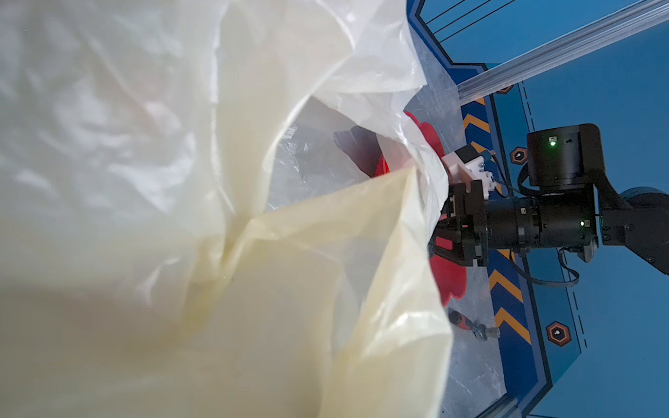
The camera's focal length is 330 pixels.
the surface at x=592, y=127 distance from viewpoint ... 0.321 m
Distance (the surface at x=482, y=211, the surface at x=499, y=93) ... 0.659 m
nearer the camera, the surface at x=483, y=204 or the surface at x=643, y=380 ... the surface at x=483, y=204
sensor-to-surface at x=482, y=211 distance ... 0.361 m
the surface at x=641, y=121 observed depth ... 0.659 m
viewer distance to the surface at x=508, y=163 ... 0.824 m
